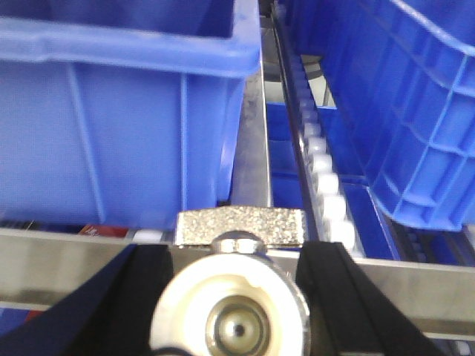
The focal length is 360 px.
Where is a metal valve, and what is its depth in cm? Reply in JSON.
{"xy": [231, 314], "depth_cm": 9.1}
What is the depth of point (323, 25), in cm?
61.7
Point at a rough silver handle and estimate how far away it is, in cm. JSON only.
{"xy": [242, 225], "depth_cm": 9.8}
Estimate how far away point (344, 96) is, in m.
0.506
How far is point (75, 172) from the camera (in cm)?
26.3
